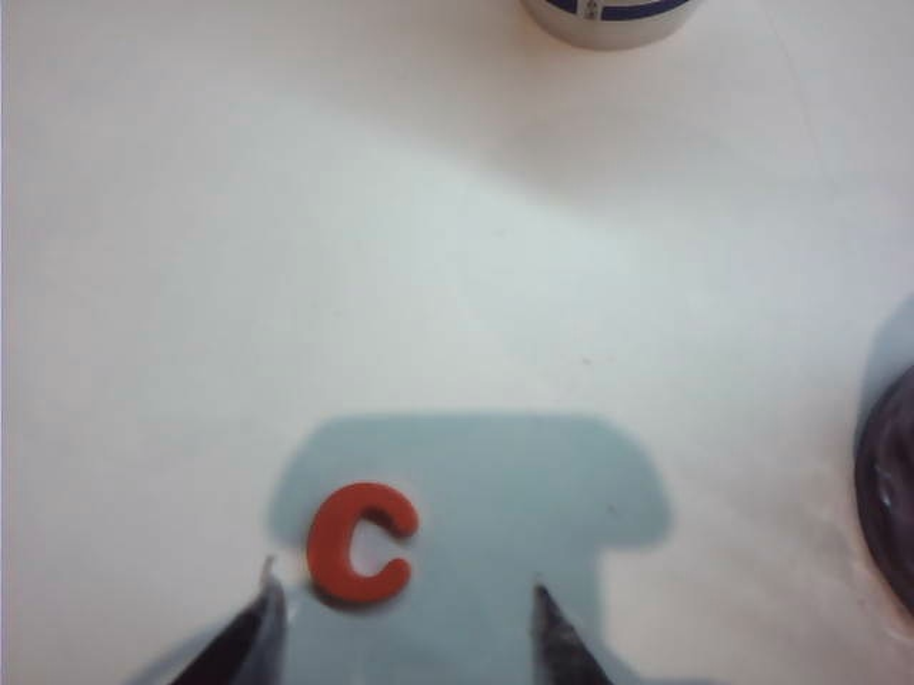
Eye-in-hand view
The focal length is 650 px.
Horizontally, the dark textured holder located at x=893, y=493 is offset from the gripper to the right.
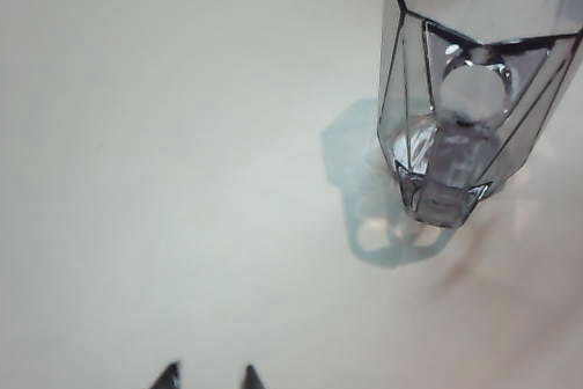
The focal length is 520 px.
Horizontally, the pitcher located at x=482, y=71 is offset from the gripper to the right.
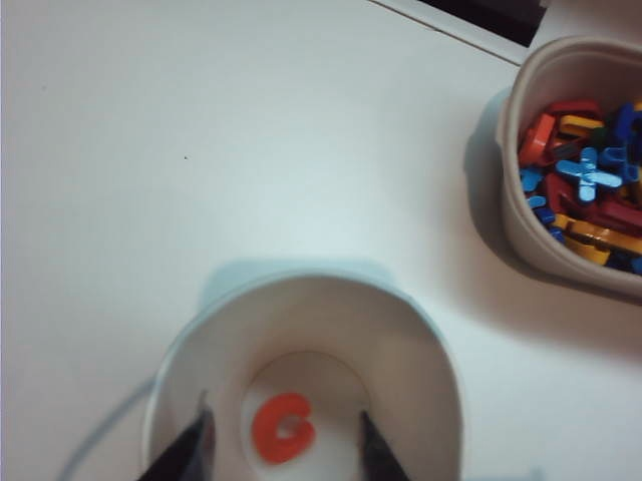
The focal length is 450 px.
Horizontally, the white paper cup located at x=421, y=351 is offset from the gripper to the right.
